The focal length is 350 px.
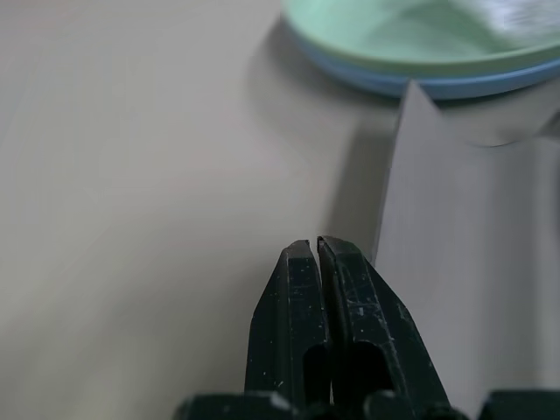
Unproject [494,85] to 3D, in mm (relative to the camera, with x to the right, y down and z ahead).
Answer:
(96, -57, 152)

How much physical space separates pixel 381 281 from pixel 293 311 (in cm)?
2.0

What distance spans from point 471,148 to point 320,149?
0.218 ft

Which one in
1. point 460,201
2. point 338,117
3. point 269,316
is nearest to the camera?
point 269,316

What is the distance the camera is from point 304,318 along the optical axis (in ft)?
0.21

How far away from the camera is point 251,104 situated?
20.4 centimetres

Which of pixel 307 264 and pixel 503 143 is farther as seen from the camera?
pixel 503 143

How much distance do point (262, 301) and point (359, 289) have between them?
20 mm

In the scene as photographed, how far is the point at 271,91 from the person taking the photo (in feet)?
0.67

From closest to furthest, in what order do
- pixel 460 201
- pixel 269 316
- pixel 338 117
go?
pixel 269 316 < pixel 460 201 < pixel 338 117

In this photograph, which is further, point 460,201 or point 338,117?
point 338,117

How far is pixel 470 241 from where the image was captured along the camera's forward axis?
12.6 centimetres

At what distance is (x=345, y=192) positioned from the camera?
0.15 m

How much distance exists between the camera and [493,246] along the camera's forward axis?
125mm

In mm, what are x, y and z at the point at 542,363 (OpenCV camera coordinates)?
(80, 46, 104)

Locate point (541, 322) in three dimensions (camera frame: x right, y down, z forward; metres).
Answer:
(0.084, 0.036, 0.110)

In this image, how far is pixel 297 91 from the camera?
200 millimetres

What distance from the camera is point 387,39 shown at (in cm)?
20.9

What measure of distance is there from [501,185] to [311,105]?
0.10m

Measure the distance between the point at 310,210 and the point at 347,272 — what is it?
0.08 m

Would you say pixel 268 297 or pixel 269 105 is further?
pixel 269 105

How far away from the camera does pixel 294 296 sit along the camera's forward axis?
0.07m
